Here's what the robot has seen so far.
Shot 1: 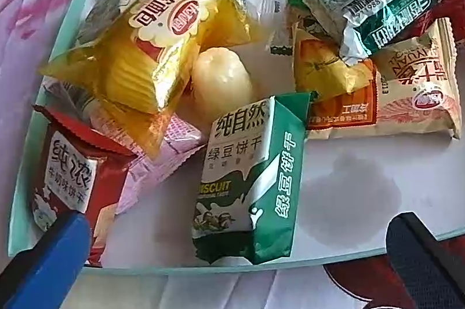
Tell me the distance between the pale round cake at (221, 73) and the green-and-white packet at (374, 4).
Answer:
84 mm
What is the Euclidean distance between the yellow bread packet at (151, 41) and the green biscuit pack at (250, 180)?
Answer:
72 mm
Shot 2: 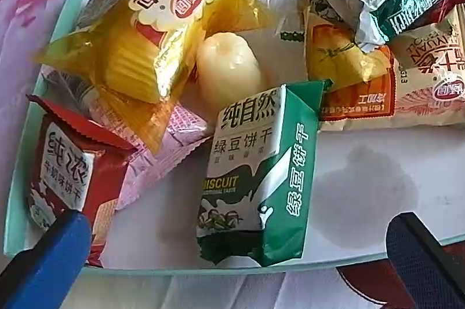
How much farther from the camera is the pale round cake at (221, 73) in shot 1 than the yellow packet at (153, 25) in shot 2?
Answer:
45 mm
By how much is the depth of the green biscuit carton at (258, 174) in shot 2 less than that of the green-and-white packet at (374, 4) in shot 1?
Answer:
24 mm
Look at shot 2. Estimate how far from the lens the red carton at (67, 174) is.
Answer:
138 mm
